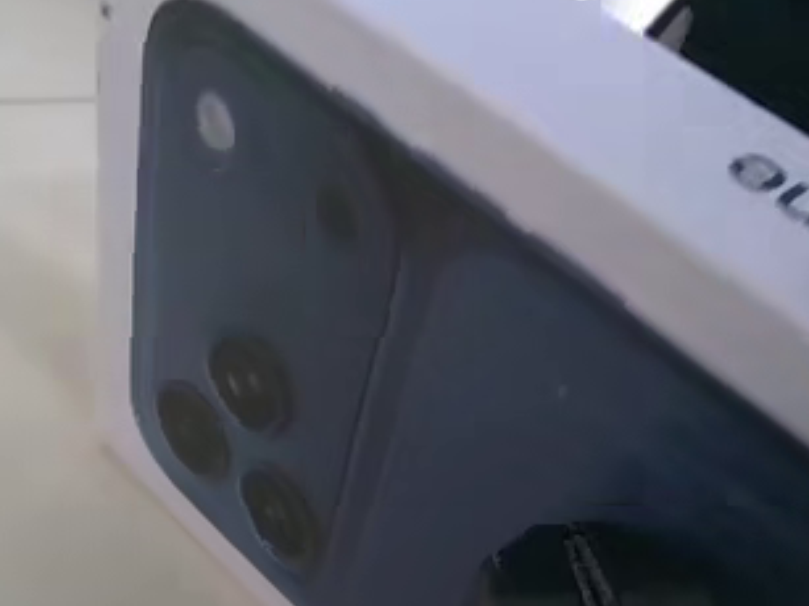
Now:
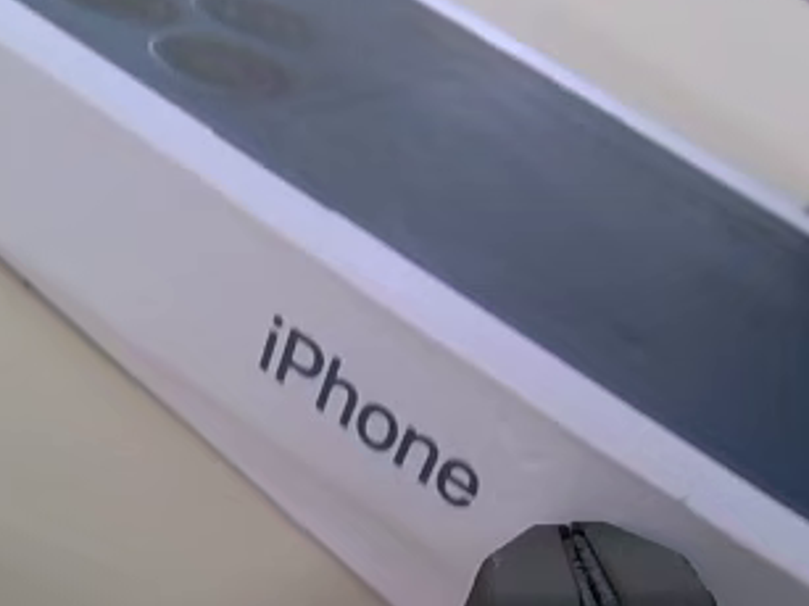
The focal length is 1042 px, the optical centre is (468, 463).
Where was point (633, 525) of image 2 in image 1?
moved
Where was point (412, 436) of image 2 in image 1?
hidden
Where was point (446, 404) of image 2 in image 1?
hidden
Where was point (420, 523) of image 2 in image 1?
out of view
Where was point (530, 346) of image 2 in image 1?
hidden
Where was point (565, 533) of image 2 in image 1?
on the gripper
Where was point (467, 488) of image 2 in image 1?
out of view
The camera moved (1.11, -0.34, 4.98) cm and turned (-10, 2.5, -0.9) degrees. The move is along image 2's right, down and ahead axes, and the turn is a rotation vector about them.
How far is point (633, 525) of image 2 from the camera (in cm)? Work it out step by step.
In image 1: it moved, so can't triangulate
Depth by eye ~ 9.7 cm
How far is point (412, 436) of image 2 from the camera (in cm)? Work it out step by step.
In image 1: hidden, so can't triangulate
Depth by eye ~ 10.6 cm
